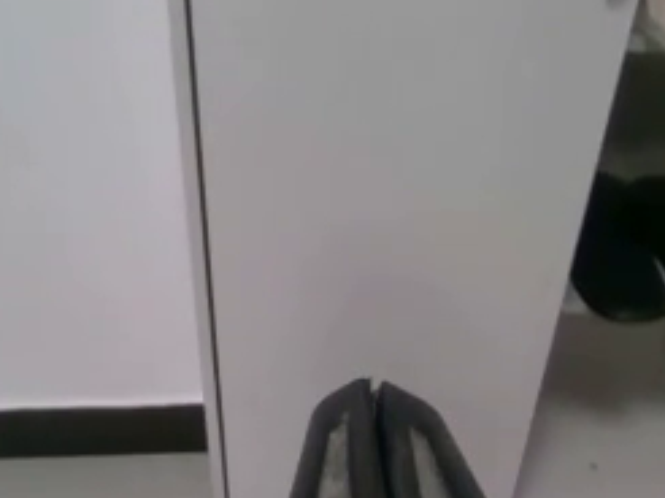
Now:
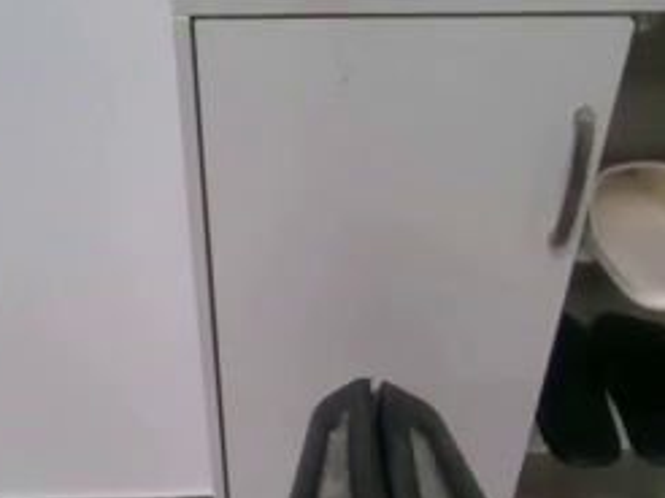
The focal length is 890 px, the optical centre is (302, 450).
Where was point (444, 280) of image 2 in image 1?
[479, 33]
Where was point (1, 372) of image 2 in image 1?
out of view
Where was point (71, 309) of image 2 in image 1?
[42, 170]
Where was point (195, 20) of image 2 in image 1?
out of view
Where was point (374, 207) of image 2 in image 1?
out of view
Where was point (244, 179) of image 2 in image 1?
out of view
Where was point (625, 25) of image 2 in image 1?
out of view
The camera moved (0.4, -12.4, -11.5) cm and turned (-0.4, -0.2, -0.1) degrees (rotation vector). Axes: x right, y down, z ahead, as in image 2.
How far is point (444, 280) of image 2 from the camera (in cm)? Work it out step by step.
Same point in image 1: (479, 33)
Lens distortion: small
Without the rotation = (479, 33) rotated by (0.4, 0.2, 0.1) degrees = (484, 25)
Parallax in y = 25 - 280 = -255 px
Pixels from centre = 25 - 450 = -425 px
Depth = (focal length * move down - pixels from centre * move ahead) / parallax = (890 * (-12.4) - (-425) * (-11.5)) / (-255) = (-11036 - 4887.5) / (-255) = -15923.5 / (-255) = 62.4 cm
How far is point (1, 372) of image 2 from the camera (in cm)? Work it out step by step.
Same point in image 1: out of view, so can't triangulate
Depth: about 103.3 cm
